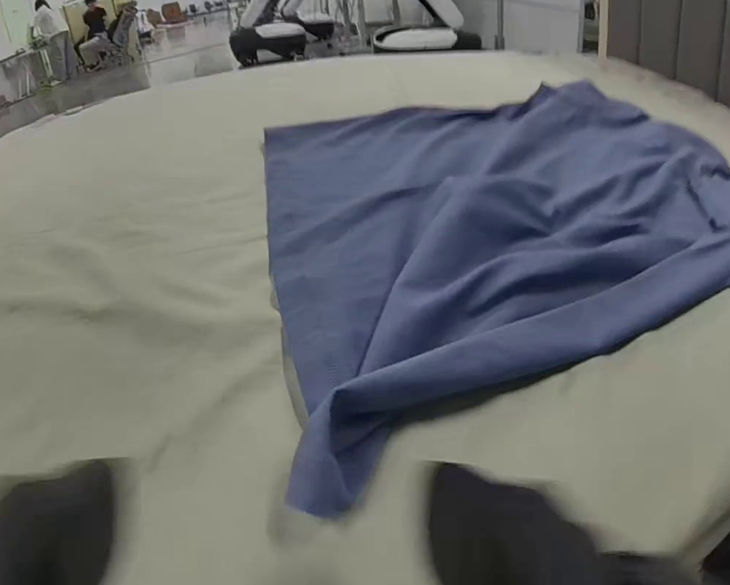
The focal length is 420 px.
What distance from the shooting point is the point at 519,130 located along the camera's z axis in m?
0.46

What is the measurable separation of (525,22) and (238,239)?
144.13 inches

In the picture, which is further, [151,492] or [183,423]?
[183,423]

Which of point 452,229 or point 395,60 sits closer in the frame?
point 452,229

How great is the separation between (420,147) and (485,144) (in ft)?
0.26

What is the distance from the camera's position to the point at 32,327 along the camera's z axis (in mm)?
235

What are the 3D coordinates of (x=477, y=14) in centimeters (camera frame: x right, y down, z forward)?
(122.1, -260.2, 339.7)

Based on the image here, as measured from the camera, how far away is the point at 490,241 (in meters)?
0.28

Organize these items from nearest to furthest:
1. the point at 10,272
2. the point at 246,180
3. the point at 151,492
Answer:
the point at 151,492
the point at 10,272
the point at 246,180

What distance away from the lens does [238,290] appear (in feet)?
0.88

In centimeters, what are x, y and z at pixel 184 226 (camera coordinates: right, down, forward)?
(-15.6, -5.8, 33.8)

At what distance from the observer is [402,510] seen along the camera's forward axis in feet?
0.53

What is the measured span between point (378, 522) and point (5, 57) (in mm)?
7851

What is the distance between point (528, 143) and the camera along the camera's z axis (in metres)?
0.44

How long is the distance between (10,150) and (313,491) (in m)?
0.99

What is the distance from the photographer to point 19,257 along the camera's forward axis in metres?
0.31

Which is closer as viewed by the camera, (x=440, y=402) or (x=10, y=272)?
(x=440, y=402)

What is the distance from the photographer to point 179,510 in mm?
153

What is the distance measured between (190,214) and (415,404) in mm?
272

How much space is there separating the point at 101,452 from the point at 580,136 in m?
0.58

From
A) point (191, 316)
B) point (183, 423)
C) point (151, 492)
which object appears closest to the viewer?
point (151, 492)

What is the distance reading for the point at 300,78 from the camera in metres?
0.81

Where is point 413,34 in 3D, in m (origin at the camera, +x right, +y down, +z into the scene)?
(0.394, -1.670, 2.431)
